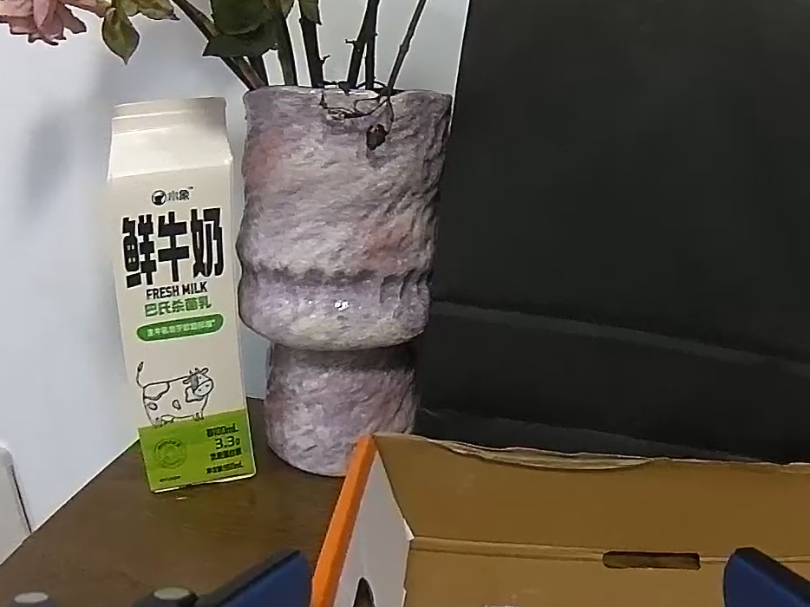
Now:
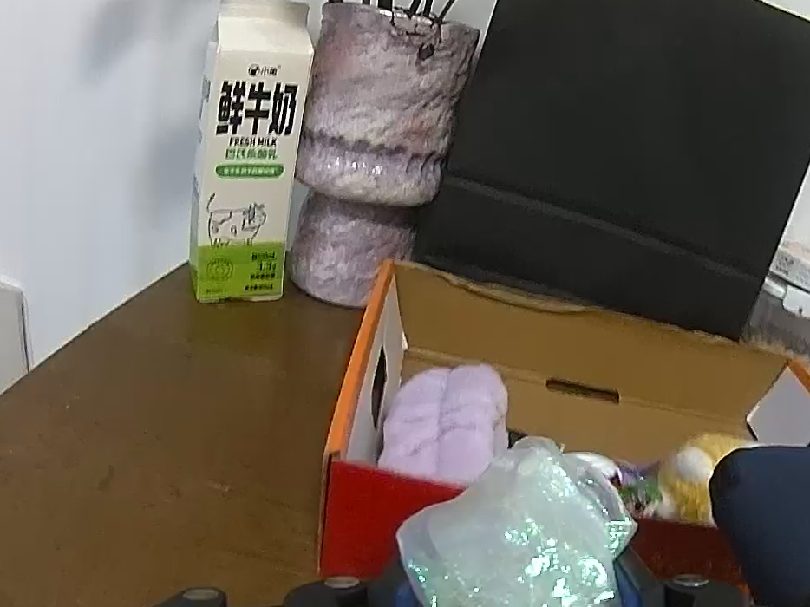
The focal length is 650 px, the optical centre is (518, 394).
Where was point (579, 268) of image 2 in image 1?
[629, 401]
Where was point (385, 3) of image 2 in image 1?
[315, 80]
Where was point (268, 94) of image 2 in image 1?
[183, 227]
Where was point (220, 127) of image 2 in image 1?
[131, 277]
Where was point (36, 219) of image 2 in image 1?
[7, 376]
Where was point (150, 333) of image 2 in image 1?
[92, 548]
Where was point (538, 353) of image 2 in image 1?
[589, 523]
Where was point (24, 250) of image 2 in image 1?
[2, 409]
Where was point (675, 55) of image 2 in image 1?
[717, 89]
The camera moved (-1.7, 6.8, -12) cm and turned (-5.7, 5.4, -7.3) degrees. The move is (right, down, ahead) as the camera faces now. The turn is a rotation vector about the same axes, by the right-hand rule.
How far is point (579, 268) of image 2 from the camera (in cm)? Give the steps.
Same point in image 1: (629, 401)
Lens distortion: small
With the camera's turn undone = (629, 401) rotated by (5.7, -5.4, 7.3) degrees = (569, 347)
Shift in y = 347 − 268 = 79 px
Pixels from centre = 347 − 394 = -47 px
Depth = (focal length × move down − pixels from centre × move ahead) ÷ shift = (650 × 6.8 − (-47) × (-12)) ÷ 79 = (4420 − 564) ÷ 79 = 3856 ÷ 79 = 48.8 cm
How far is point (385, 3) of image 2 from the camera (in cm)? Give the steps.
Same point in image 1: (315, 80)
Lens distortion: too large to triangulate
Estimated depth ≈ 39.4 cm
